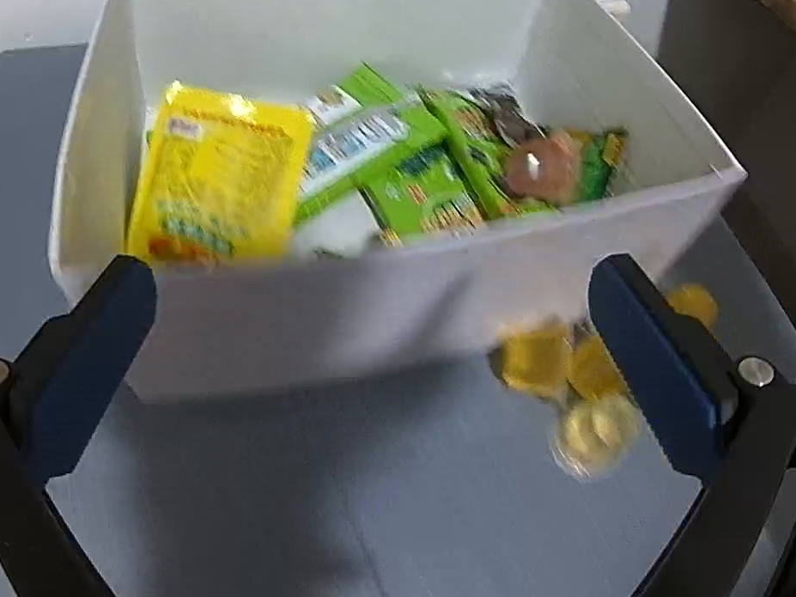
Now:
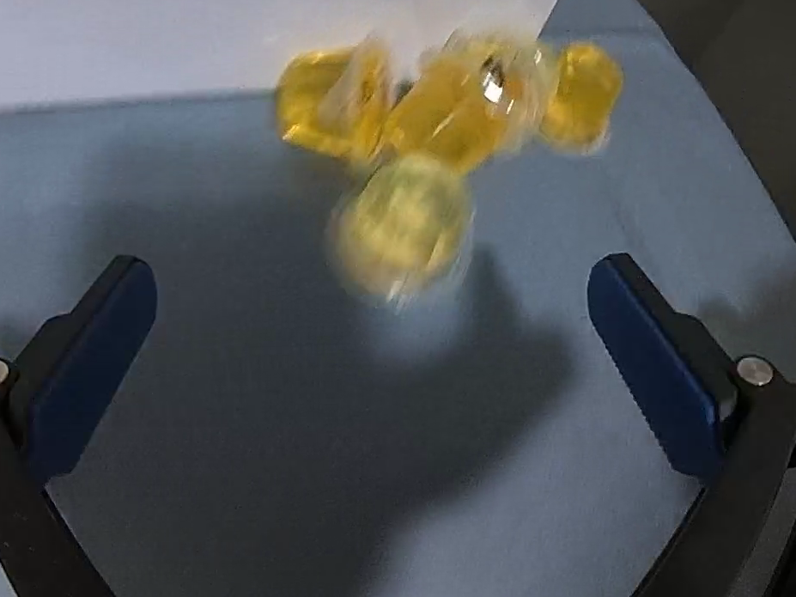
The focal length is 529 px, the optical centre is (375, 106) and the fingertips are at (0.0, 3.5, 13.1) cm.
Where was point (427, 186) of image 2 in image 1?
[610, 415]
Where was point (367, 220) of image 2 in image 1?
[571, 434]
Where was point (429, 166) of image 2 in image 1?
[609, 398]
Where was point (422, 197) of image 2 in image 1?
[608, 421]
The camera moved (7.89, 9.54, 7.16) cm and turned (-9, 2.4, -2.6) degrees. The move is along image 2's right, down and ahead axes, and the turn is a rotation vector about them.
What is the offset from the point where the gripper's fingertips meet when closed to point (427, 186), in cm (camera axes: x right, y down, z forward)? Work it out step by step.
Same point in image 1: (610, 415)
Lens distortion: too large to triangulate
Depth by eye: about 15.1 cm
Right of the camera = (x - centre x) * depth / focal length = (427 - 375) * 15.1 / 529 = 1.5 cm
Down from the camera = (y - centre y) * depth / focal length = (186 - 106) * 15.1 / 529 = 2.3 cm
Offset = (right, down, depth) - fingertips = (1.5, 2.3, 15.1) - (0.0, 3.5, 13.1) = (1.5, -1.2, 2.0) cm
Between the fingers? no
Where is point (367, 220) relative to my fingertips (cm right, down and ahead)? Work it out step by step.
Same point in image 1: (571, 434)
Lens distortion: too large to triangulate
Depth by eye: about 15.7 cm
Right of the camera = (x - centre x) * depth / focal length = (367 - 375) * 15.7 / 529 = -0.2 cm
Down from the camera = (y - centre y) * depth / focal length = (220 - 106) * 15.7 / 529 = 3.4 cm
Offset = (right, down, depth) - fingertips = (-0.2, 3.4, 15.7) - (0.0, 3.5, 13.1) = (-0.2, -0.1, 2.6) cm
Between the fingers? no
